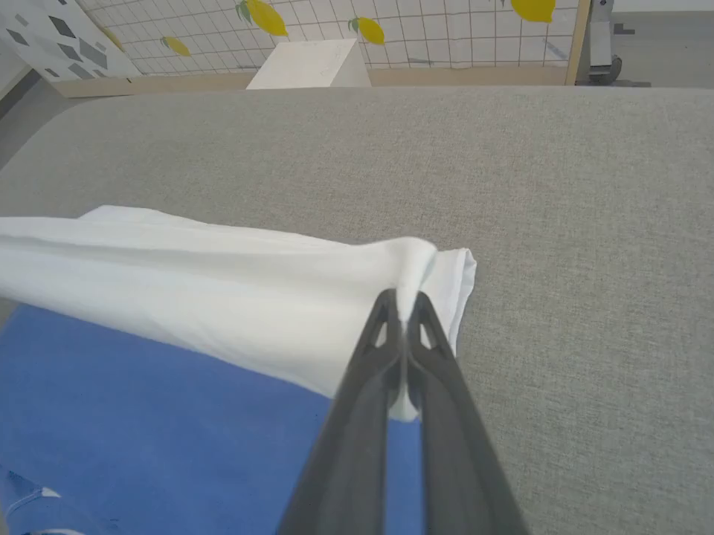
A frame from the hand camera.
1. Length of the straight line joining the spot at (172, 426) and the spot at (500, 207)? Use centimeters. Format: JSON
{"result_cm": 24.2}
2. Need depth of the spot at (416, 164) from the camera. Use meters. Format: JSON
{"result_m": 0.276}
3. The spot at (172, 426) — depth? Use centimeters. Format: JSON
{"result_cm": 22.2}
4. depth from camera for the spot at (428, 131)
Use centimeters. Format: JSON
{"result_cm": 29.1}
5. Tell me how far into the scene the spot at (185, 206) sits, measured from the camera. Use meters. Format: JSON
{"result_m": 0.328}
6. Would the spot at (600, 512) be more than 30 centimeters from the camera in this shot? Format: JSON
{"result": false}
